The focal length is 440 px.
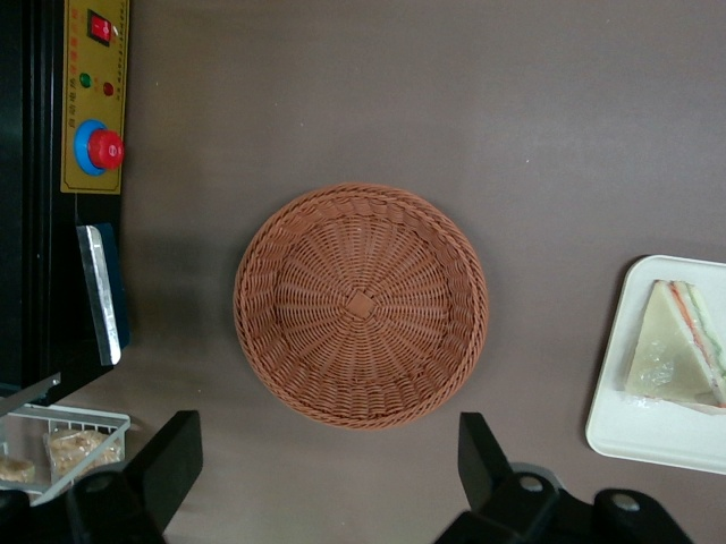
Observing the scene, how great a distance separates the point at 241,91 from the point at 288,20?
96mm

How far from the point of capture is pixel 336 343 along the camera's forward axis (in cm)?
56.1

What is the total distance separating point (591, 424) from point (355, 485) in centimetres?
32.6

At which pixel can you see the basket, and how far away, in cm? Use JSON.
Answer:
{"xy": [360, 304], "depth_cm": 54.7}

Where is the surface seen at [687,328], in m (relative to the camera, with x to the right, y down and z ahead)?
(0.388, 0.060, 0.526)

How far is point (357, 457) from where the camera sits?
1.990 ft

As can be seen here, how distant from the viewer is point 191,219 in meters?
0.556

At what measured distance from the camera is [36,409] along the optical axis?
24.35 inches

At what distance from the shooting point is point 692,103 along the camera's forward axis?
19.00 inches

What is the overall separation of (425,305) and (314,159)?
22.2 cm

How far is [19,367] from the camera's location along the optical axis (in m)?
0.445

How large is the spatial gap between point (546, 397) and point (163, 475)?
54.0 centimetres

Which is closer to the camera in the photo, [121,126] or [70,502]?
[70,502]

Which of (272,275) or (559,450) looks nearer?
(272,275)

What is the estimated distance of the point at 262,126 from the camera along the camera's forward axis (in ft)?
1.725

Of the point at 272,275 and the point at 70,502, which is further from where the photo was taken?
the point at 272,275

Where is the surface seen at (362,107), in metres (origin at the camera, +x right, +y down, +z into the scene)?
(-0.004, -0.199, 0.512)

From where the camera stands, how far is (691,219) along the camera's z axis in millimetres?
507
